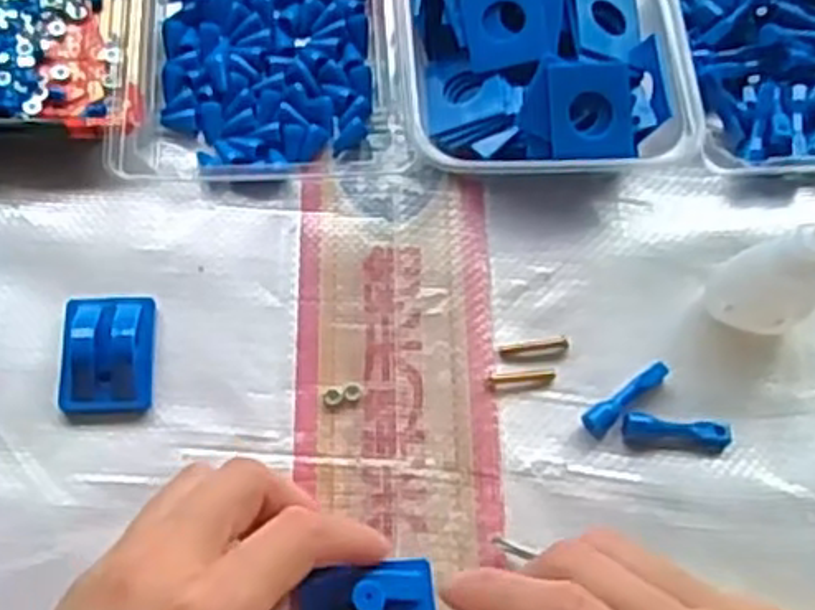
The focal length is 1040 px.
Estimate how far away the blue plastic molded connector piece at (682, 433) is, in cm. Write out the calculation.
Edge pixels: (620, 429), (732, 438)
Real span ≈ 4.0 cm
Span in pixels = √((732 − 620)² + (438 − 429)²) = 112 px
Depth = focal length × real span / span in pixels = 1040 × 4.0 / 112 = 37.1 cm
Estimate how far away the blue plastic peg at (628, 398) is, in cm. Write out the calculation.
Edge pixels: (586, 432), (663, 362)
Real span ≈ 3.8 cm
Span in pixels = √((663 − 586)² + (432 − 362)²) = 104 px
Depth = focal length × real span / span in pixels = 1040 × 3.8 / 104 = 38.0 cm
